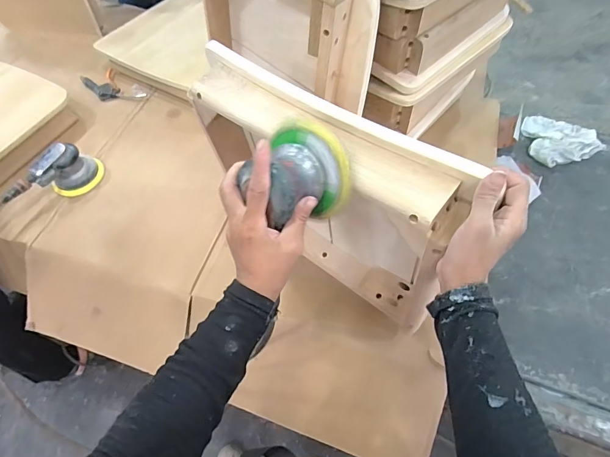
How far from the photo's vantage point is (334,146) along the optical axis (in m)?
0.380

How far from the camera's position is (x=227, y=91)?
19.06 inches

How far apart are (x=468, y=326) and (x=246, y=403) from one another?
20.97 inches

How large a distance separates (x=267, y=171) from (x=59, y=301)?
72.5 cm

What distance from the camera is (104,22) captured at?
1.228 meters

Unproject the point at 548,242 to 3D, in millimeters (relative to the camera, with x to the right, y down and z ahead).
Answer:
(507, 29, 788)

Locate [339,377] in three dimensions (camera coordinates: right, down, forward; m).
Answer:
(0.063, 0.271, 0.687)

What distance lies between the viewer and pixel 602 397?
2.030 ft

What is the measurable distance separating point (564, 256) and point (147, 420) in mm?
802

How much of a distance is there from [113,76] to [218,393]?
107.3 centimetres

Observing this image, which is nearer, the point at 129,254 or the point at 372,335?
the point at 372,335

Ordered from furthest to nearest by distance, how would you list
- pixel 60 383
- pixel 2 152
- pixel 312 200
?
1. pixel 60 383
2. pixel 2 152
3. pixel 312 200

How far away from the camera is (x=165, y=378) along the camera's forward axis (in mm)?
341

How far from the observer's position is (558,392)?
0.622m

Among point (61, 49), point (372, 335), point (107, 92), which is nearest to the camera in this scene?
point (372, 335)

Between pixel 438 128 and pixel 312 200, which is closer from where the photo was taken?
pixel 312 200

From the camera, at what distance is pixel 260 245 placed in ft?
1.165

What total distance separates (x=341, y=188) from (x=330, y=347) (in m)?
0.400

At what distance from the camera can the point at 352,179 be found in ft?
1.271

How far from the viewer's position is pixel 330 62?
1.985 feet

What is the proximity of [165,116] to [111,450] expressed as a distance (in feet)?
2.909

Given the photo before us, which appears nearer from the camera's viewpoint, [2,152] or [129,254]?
[129,254]

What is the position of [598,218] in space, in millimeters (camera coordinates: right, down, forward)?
(634, -22, 815)
